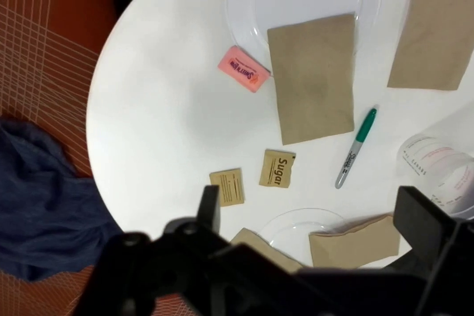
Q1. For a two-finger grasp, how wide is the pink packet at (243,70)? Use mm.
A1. 35 mm

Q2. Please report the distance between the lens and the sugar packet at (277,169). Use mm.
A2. 491 mm

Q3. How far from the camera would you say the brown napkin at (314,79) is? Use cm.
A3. 43.1 cm

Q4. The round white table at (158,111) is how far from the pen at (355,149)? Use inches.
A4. 11.3 in

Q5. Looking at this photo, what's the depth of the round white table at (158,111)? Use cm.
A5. 44.1 cm

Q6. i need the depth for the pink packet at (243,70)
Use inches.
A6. 16.6 in

